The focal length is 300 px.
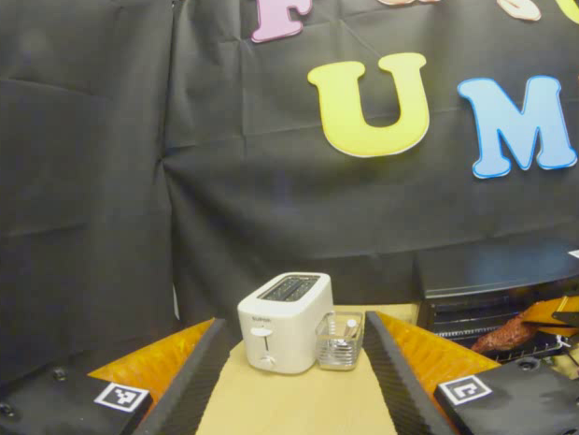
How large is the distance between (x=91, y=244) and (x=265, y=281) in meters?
0.538

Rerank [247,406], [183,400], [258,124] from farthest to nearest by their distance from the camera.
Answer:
[258,124] > [247,406] > [183,400]

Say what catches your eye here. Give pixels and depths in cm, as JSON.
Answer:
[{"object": "toaster", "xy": [285, 321], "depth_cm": 48.9}]

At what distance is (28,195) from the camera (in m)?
0.521

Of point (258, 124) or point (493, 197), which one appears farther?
point (258, 124)

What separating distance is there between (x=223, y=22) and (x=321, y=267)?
1.100 meters

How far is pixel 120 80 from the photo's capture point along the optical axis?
761 millimetres

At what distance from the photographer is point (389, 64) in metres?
0.758

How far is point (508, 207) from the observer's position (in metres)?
0.683

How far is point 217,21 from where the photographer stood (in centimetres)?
94.1

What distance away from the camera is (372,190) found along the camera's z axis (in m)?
0.799

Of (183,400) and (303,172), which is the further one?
(303,172)

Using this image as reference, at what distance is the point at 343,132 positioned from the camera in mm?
806

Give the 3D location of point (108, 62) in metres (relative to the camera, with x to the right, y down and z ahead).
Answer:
(-0.597, -0.554, 0.718)

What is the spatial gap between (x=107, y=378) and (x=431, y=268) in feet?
1.807

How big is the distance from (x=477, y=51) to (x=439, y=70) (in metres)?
0.175

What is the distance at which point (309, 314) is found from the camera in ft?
1.711

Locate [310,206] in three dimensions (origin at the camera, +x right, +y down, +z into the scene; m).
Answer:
(0.060, -0.036, 0.852)
